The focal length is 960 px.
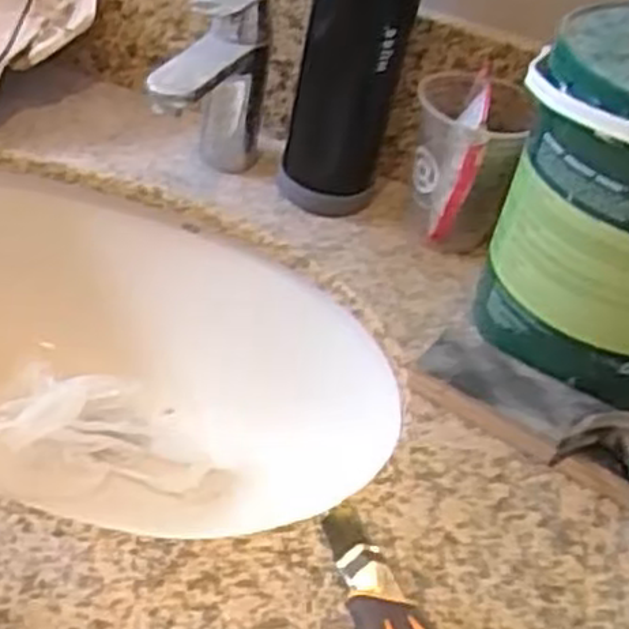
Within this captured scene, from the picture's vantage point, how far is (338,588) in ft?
1.708

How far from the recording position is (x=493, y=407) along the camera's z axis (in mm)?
638

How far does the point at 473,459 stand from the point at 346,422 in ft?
0.845

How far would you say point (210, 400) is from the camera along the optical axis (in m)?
0.857

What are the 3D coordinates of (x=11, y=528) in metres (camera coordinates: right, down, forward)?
(-0.163, 0.116, 0.508)

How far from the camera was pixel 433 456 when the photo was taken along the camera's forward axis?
2.006ft

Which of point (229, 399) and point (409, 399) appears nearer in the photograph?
point (409, 399)

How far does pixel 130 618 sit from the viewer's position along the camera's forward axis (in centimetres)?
48.5

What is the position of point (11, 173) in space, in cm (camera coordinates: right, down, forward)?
(-25.7, -12.0, 79.0)

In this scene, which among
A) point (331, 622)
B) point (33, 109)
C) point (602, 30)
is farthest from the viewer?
point (33, 109)

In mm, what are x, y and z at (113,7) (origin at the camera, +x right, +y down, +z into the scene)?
(-180, -276, 838)

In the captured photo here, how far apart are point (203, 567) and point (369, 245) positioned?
335mm

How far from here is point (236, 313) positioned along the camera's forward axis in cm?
84.5

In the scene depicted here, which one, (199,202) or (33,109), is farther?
(33,109)

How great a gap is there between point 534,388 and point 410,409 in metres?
0.081

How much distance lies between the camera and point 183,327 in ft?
2.773

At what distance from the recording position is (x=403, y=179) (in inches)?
33.17

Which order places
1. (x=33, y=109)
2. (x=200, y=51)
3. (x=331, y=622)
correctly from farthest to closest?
(x=33, y=109) > (x=200, y=51) > (x=331, y=622)

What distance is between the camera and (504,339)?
2.243 ft

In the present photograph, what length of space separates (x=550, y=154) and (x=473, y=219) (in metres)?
0.156

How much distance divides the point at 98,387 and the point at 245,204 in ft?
0.620

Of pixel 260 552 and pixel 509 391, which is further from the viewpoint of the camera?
pixel 509 391

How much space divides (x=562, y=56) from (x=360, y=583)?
12.99 inches
